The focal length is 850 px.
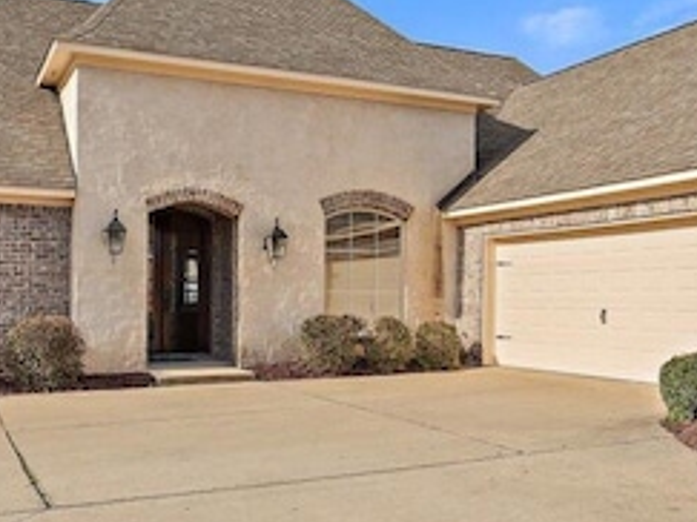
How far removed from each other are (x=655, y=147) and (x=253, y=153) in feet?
21.4

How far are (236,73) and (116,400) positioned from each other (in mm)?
5789

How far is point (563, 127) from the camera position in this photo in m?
16.0

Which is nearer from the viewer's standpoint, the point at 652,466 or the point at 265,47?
the point at 652,466

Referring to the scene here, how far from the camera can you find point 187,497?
632 centimetres

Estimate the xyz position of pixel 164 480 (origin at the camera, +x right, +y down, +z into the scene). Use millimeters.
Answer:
(-1471, 1783, 6892)

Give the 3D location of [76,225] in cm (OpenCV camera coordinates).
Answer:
(-424, -54, 1369)

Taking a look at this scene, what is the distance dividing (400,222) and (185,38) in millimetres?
4932

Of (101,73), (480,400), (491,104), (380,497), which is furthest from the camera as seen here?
(491,104)

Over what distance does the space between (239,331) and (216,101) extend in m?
3.84

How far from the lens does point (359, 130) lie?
1554cm

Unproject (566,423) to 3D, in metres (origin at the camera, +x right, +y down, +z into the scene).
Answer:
(2.45, 1.82, 9.32)

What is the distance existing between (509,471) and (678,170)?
18.9 feet

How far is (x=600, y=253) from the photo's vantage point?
1305cm

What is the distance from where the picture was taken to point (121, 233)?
13875 millimetres

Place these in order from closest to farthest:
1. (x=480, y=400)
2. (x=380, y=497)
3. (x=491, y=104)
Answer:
(x=380, y=497) < (x=480, y=400) < (x=491, y=104)

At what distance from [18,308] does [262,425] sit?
232 inches

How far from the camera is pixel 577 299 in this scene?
13.5 m

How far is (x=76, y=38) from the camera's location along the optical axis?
13.5m

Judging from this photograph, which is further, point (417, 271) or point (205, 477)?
point (417, 271)

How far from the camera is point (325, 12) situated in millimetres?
16961

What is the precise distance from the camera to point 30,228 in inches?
538

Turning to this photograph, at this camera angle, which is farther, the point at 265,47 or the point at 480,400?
the point at 265,47
